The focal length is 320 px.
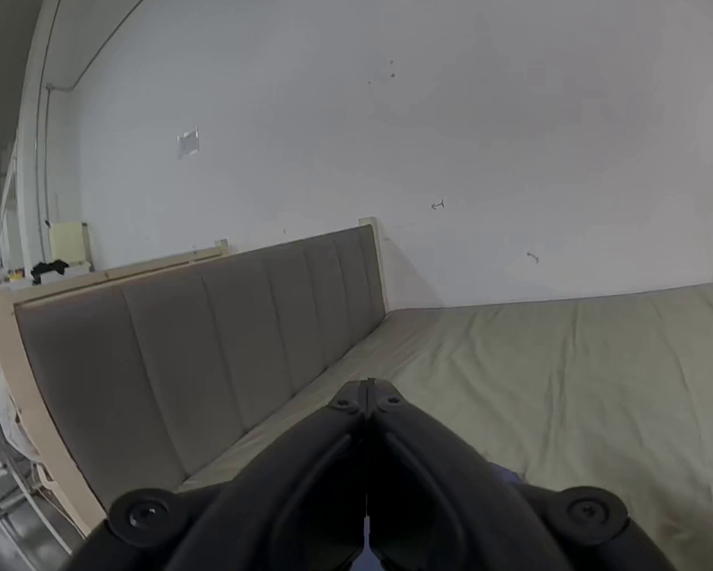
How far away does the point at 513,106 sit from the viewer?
927 millimetres

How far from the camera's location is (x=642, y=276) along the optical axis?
868mm

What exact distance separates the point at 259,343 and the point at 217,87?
155.3 centimetres

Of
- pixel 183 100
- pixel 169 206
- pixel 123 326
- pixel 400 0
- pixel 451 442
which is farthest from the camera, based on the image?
pixel 169 206

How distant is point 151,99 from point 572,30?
8.256 ft

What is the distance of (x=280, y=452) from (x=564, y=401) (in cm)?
62.3

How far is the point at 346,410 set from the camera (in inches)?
3.62

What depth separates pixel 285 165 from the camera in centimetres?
138.4

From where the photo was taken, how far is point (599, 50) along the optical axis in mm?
713

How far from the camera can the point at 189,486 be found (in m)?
0.44

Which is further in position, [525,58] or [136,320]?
[525,58]

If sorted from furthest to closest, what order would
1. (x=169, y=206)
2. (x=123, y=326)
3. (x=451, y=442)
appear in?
(x=169, y=206)
(x=123, y=326)
(x=451, y=442)

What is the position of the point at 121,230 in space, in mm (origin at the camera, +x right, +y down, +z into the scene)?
(-2000, -411, 2237)

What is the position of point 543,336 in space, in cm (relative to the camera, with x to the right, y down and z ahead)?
(51.0, 15.1, 78.5)

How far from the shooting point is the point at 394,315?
1.23 m

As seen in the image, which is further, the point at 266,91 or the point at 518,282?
the point at 266,91

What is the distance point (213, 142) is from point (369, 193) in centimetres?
98.5

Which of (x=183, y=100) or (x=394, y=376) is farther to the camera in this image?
(x=183, y=100)

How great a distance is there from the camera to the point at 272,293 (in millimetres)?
697

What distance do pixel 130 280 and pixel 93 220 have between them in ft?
10.43

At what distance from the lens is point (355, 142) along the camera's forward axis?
47.91 inches

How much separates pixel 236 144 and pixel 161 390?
1.40 metres

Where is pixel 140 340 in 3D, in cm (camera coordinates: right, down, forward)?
(-32.9, 9.2, 42.1)
